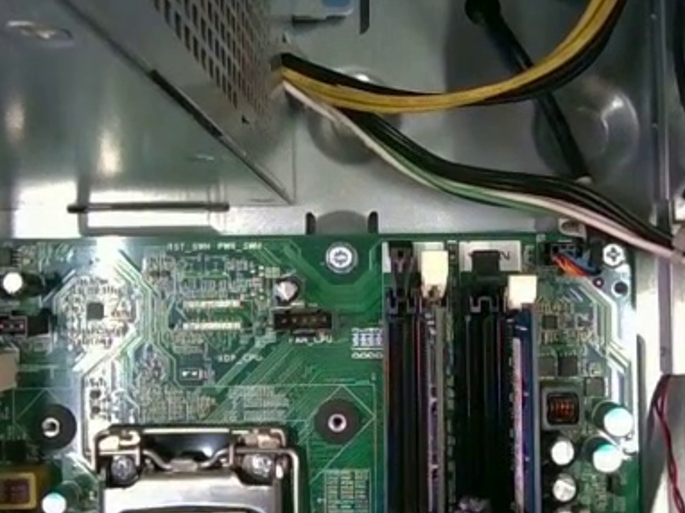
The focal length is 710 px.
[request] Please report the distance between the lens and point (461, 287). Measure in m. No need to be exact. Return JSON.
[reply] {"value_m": 0.18}
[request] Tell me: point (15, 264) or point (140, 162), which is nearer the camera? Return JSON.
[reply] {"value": "point (140, 162)"}
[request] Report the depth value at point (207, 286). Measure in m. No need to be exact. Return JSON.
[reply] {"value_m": 0.19}
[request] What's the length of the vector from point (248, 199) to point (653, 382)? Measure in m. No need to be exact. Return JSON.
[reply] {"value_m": 0.12}
